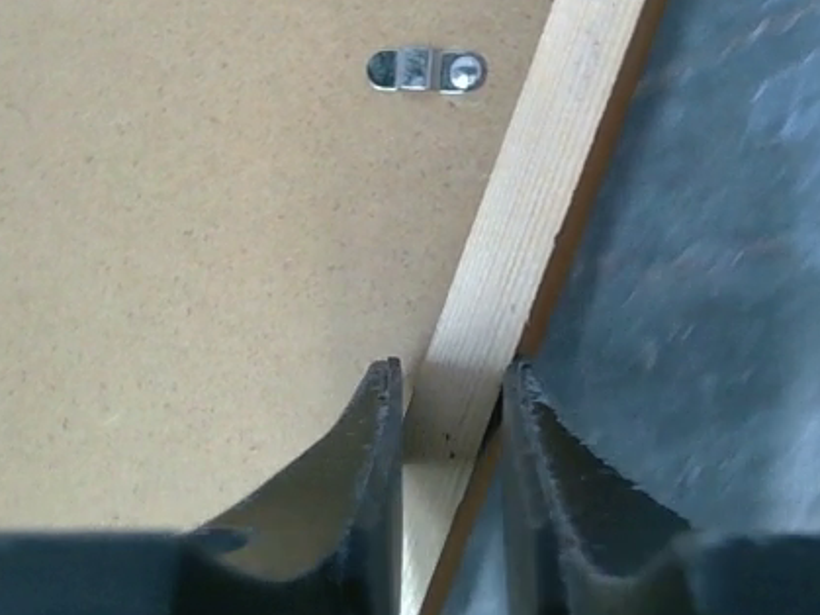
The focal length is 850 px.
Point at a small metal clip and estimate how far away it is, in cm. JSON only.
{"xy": [417, 67], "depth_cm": 15.9}
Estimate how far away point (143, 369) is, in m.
0.172
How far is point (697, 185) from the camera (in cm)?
15.5
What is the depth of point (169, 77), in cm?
17.2
